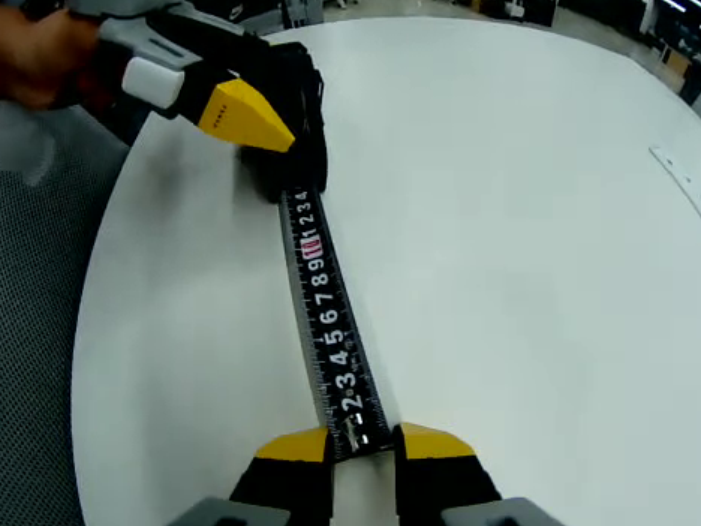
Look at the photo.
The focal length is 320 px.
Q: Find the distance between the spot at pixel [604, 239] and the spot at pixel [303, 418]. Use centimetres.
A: I'd say 21.7 centimetres.
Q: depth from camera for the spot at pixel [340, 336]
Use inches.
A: Estimated at 5.1 inches.
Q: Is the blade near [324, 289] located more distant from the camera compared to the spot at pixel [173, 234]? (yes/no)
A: No
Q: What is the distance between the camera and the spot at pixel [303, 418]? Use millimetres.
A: Roughly 126 millimetres.
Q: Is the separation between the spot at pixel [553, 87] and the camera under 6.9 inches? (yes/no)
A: No
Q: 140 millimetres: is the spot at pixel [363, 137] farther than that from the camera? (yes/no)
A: Yes
